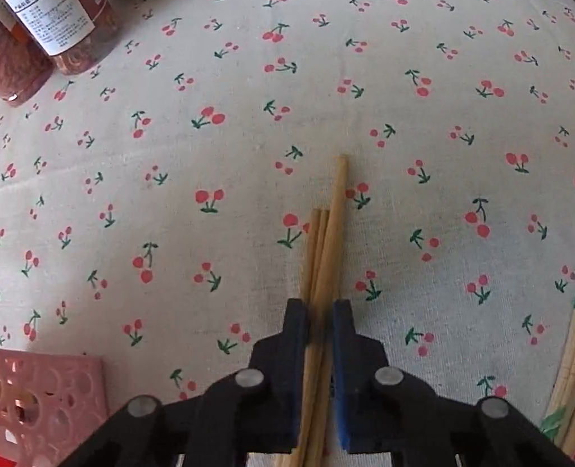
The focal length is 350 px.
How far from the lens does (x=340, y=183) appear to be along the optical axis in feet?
0.477

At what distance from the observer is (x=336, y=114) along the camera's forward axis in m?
0.158

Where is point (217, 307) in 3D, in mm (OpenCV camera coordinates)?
(-29, 30, 140)

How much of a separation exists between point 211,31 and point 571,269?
0.783 feet

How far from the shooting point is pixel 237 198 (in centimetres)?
15.2

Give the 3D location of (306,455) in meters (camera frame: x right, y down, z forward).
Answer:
(0.006, 0.086, 0.113)

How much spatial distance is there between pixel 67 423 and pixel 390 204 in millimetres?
165

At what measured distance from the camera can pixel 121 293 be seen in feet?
0.480

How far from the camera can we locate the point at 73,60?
0.597 ft

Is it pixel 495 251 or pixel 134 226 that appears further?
pixel 134 226

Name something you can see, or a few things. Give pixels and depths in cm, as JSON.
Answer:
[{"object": "cherry-print tablecloth", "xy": [445, 95], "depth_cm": 15.4}]

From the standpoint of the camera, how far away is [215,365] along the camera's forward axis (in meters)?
0.132

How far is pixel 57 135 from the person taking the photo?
179mm

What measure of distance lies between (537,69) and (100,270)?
270 mm

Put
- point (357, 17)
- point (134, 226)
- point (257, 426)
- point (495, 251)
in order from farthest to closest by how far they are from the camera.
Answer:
point (357, 17) > point (134, 226) > point (495, 251) > point (257, 426)

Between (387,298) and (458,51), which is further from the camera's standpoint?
(458,51)

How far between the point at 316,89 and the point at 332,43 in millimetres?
36

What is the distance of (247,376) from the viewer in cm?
8.1
